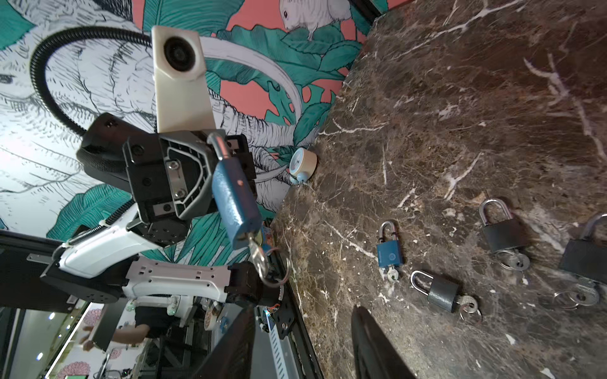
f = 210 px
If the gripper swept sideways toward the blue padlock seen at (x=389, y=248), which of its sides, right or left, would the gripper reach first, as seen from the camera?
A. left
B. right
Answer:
A
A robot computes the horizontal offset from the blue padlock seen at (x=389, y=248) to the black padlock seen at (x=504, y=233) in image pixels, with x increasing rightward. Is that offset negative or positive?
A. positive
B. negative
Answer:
A
